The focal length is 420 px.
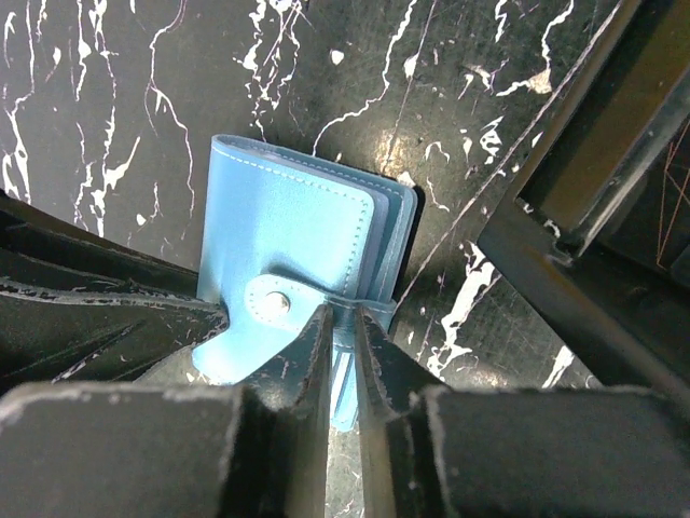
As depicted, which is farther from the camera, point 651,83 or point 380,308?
point 380,308

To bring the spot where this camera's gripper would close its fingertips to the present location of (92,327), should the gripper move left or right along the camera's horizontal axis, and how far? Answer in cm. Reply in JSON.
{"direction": "left", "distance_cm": 8.3}

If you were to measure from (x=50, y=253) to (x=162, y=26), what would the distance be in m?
0.103

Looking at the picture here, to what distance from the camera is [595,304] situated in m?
0.074

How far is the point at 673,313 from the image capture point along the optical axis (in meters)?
0.085

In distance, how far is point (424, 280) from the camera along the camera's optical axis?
0.490ft

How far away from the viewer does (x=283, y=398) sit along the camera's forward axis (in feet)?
0.240

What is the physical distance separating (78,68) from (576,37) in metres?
0.214

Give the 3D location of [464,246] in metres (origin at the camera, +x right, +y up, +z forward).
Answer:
(0.038, 0.006, 0.140)

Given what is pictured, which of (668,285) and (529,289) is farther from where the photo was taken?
(668,285)

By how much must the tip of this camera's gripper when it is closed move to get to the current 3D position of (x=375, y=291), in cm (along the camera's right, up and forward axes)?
(1.1, 0.9, 0.1)

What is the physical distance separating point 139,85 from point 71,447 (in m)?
0.195

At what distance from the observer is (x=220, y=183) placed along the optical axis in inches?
6.06

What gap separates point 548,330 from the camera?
0.135 m

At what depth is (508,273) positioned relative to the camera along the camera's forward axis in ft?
0.311

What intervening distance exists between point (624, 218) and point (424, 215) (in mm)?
58

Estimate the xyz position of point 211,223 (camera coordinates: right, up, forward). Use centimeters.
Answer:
(-5.3, 1.5, 16.3)

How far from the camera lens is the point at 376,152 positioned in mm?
146

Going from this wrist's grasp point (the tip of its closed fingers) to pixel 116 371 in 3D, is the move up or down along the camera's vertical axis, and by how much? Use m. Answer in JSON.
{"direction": "down", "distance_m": 0.020}

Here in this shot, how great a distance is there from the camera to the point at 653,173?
10.8 centimetres

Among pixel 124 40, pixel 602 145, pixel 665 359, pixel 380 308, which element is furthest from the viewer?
pixel 124 40

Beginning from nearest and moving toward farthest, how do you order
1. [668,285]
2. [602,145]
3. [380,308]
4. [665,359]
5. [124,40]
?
1. [665,359]
2. [602,145]
3. [668,285]
4. [380,308]
5. [124,40]

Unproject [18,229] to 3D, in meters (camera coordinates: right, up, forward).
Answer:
(-0.107, 0.011, 0.135)

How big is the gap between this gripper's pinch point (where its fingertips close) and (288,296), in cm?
2.2

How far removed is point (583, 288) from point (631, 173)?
0.081 feet

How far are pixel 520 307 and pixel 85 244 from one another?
15.2 cm

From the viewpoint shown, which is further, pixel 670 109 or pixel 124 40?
pixel 124 40
